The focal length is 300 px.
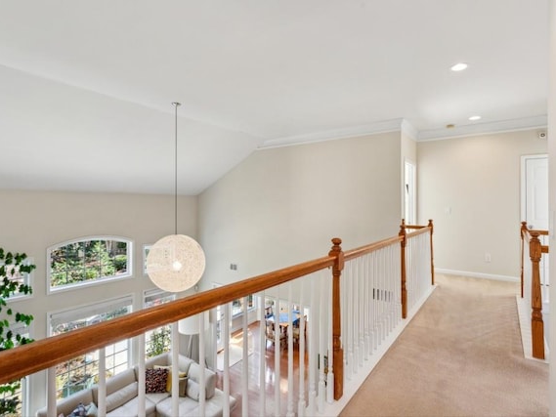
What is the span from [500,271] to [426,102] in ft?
10.2

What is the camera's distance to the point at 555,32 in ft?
4.12

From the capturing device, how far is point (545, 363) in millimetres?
2312

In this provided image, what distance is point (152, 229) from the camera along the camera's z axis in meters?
6.44

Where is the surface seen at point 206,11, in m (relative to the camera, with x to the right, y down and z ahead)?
(-0.46, -1.28, 1.97)

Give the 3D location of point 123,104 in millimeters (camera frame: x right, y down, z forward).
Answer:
(-1886, -1278, 3717)

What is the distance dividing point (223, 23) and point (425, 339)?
10.3ft

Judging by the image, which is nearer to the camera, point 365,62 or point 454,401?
point 454,401

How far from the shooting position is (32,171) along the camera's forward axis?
4319 mm

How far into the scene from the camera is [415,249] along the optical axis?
3.74m

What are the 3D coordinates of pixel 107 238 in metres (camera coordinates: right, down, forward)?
(-3.21, 0.57, 5.75)

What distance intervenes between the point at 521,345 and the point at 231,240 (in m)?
5.07

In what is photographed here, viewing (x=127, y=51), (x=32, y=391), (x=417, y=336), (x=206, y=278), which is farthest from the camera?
(x=206, y=278)

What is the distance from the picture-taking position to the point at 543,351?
2.39 metres

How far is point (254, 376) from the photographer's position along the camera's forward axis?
3887 millimetres

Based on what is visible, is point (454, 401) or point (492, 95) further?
point (492, 95)

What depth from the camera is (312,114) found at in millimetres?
4162

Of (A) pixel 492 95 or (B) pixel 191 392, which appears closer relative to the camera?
(A) pixel 492 95

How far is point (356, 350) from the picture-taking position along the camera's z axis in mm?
2282

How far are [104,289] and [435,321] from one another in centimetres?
552

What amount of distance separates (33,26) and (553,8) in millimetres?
3011

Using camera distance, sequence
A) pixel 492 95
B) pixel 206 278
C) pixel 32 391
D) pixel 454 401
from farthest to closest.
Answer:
pixel 206 278, pixel 32 391, pixel 492 95, pixel 454 401

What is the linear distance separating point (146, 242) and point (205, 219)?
141 cm
